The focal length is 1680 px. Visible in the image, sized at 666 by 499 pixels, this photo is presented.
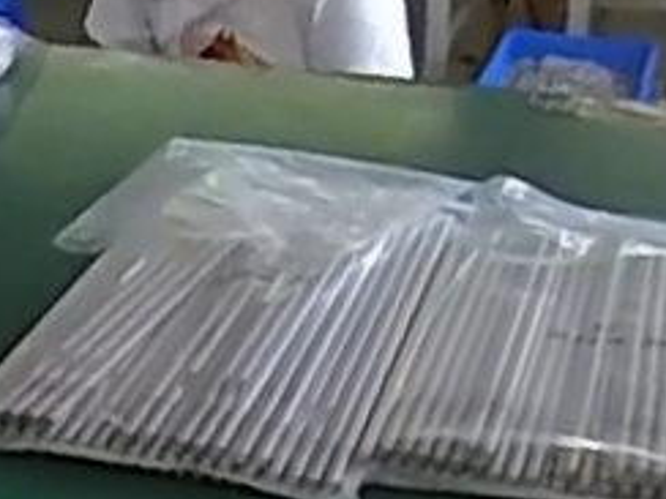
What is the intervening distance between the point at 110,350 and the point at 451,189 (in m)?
0.27

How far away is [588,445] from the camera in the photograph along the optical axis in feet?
2.32

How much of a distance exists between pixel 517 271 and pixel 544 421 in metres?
0.15

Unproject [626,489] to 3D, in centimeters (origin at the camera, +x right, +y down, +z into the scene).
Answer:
(12.2, 10.0, 69.1)

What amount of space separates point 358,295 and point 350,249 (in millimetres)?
49

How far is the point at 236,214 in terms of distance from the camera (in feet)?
2.96

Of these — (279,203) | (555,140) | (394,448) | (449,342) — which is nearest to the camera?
(394,448)

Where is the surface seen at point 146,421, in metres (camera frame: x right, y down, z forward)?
(-0.081, 0.075, 0.728)

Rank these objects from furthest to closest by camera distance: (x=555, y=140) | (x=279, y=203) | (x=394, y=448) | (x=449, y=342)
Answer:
(x=555, y=140) → (x=279, y=203) → (x=449, y=342) → (x=394, y=448)

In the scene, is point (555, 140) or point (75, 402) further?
point (555, 140)

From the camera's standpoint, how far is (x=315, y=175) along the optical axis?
3.178 feet

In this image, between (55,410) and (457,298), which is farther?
(457,298)

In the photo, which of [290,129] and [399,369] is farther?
[290,129]

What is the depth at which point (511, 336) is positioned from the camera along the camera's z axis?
805 millimetres

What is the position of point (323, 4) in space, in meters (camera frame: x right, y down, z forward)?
(-0.011, -0.280, 1.922)

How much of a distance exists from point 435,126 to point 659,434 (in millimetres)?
473

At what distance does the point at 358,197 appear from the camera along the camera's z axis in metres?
0.94

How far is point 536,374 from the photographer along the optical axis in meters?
0.77

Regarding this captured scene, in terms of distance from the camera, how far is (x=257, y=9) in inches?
81.22

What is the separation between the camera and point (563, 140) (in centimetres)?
114.0

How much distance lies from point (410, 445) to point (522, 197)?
30.3 cm

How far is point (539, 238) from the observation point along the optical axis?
912 millimetres

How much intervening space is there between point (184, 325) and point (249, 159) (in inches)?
8.87
